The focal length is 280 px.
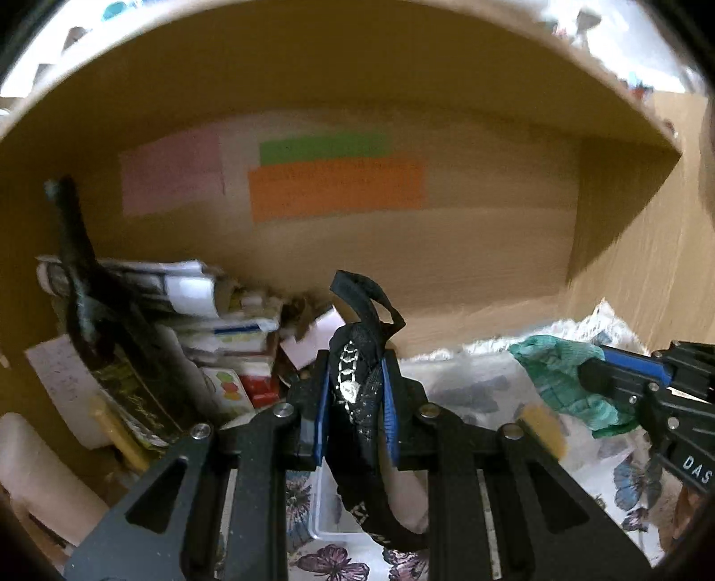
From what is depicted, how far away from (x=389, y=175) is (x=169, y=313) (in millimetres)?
276

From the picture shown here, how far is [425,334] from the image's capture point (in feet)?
1.32

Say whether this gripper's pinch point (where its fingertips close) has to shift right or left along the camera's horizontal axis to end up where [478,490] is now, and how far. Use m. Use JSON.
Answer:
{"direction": "right", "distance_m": 0.029}

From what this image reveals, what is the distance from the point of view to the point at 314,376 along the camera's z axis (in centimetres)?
10.2

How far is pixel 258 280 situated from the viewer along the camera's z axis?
0.32 meters

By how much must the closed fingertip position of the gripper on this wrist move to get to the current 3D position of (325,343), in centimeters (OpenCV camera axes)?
(-3.3, 2.3, 15.5)

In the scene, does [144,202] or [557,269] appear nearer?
[144,202]

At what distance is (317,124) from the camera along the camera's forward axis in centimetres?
26.3

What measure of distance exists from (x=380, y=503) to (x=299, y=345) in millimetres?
217

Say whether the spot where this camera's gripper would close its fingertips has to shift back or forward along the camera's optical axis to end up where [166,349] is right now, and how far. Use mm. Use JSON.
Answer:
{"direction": "forward", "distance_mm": 53}

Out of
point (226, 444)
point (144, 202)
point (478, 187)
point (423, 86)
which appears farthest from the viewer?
point (478, 187)

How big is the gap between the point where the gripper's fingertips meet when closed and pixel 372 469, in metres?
0.06

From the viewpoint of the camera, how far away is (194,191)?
0.866ft

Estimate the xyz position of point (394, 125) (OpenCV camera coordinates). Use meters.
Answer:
(0.043, -0.189, 0.277)

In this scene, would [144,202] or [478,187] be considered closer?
[144,202]

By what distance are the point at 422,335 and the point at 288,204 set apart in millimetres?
264

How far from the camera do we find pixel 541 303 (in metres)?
0.43

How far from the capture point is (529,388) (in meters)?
0.28

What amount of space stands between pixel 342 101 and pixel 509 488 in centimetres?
33.2

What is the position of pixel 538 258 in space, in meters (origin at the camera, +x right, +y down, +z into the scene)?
(0.307, -0.051, 0.392)

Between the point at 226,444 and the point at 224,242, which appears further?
the point at 224,242

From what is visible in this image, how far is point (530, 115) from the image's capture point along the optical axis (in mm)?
246

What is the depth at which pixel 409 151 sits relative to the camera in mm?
293

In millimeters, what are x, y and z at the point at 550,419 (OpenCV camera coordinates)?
(185, 125, 194)

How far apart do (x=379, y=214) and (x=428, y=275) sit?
11.0 cm

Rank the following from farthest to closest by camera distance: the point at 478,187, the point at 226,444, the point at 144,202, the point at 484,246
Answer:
the point at 484,246
the point at 478,187
the point at 144,202
the point at 226,444

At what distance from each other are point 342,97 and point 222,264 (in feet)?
0.78
